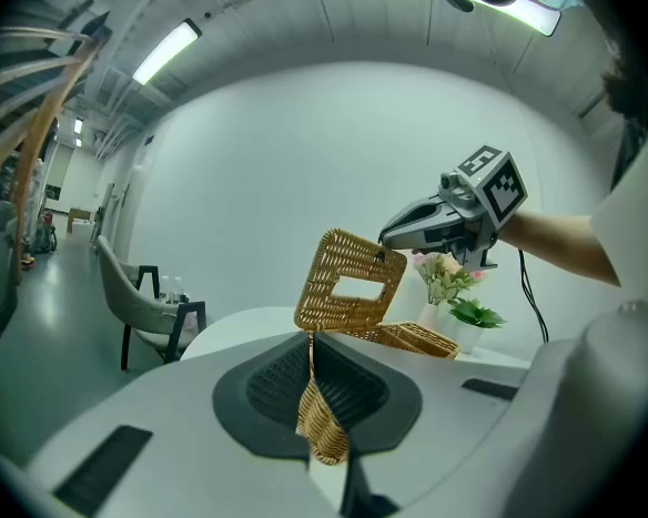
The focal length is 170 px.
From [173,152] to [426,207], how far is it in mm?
1958

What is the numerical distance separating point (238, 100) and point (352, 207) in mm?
1297

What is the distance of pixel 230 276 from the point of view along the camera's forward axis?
31.22 inches

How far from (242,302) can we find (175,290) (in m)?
0.36

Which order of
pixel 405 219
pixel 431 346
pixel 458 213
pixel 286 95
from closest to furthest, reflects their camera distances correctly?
pixel 458 213, pixel 405 219, pixel 431 346, pixel 286 95

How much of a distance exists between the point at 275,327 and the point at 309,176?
2.132 ft

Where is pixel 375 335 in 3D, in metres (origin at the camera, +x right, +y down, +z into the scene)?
(0.099, 0.146, 0.302)

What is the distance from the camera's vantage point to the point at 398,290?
2.033 ft

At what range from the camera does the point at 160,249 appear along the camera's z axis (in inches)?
38.11

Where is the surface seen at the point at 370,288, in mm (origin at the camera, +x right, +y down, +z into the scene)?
(180, 118, 646)

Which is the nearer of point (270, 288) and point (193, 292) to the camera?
point (270, 288)

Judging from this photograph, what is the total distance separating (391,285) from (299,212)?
1.880ft

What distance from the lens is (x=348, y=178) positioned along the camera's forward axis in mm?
683

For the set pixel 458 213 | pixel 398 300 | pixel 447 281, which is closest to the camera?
pixel 458 213

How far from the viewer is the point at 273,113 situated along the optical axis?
2.619 feet

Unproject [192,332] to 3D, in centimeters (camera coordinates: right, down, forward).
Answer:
(-58.7, 34.2, 60.4)

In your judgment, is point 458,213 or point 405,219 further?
point 405,219

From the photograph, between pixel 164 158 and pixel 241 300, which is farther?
pixel 164 158

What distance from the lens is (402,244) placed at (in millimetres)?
212

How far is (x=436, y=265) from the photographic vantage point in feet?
1.56

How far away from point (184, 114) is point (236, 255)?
185.2 centimetres

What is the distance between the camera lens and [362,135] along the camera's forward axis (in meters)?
0.68

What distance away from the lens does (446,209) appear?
187mm
